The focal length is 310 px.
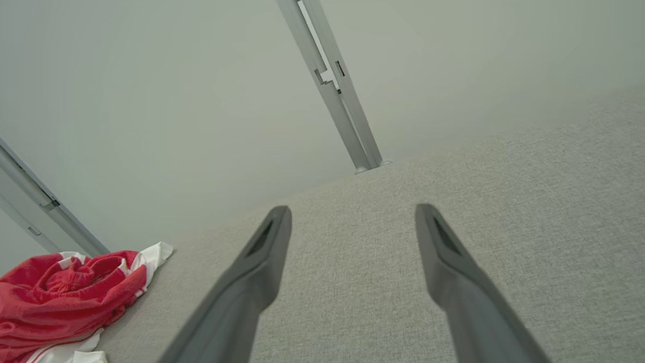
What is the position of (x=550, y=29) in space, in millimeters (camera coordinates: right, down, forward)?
(448, -299, 588)

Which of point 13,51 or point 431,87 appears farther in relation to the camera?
point 13,51

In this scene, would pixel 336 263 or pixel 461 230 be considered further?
pixel 336 263

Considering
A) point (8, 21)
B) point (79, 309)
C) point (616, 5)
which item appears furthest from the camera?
point (8, 21)

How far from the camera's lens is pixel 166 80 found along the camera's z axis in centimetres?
81.0

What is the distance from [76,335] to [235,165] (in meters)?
0.557

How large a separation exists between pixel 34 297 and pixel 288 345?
0.370 meters

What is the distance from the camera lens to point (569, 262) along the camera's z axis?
213mm

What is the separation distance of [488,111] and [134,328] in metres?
0.757

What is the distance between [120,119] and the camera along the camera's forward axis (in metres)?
0.894

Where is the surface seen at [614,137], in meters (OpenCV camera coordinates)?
(0.301, -0.046, 0.301)

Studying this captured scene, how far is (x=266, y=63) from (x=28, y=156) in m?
0.876

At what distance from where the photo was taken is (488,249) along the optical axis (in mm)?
254

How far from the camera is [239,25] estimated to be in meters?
0.710

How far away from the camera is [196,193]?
3.210ft

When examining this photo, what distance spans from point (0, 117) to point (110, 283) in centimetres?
91.3

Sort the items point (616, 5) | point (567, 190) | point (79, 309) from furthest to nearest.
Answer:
1. point (616, 5)
2. point (79, 309)
3. point (567, 190)

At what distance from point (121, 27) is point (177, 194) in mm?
465

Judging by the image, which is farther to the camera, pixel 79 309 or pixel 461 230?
pixel 79 309

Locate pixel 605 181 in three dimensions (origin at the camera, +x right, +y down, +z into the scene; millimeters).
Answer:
(249, 0, 257)

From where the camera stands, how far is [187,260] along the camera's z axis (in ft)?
1.632

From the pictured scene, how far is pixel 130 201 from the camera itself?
1.046m

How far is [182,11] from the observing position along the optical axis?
2.358 feet
